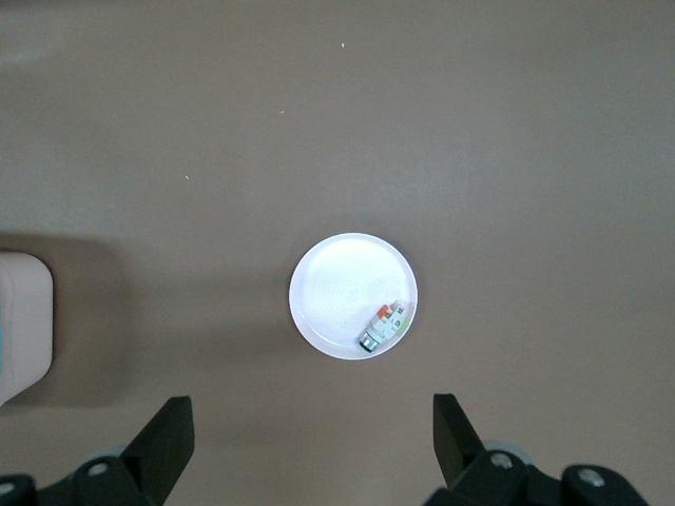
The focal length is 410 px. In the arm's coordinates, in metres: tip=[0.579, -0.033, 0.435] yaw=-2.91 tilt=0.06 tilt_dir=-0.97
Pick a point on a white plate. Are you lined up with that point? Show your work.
White plate: pixel (352, 274)
Where the gripper would land: (336, 277)
Offset right in the image ≈ 0.024 m
Offset up in the image ≈ 0.005 m
Image right, in the arm's axes = (cos(yaw), sin(yaw)) = (cos(-2.91), sin(-2.91)) = (-0.973, -0.230)
Image up, in the arm's axes = (-sin(yaw), cos(yaw)) = (0.230, -0.973)
Move = offset right × image right + offset up × image up = 0.024 × (-0.973, -0.230) + 0.005 × (0.230, -0.973) = (-0.022, -0.010) m
Goal = tip + move = (0.579, -0.033) + (-0.022, -0.010) = (0.557, -0.043) m
Distance to move = √((-0.022)² + (-0.010)²) = 0.024 m
Lined up (within 0.02 m)? 0.024 ≥ 0.02, so no
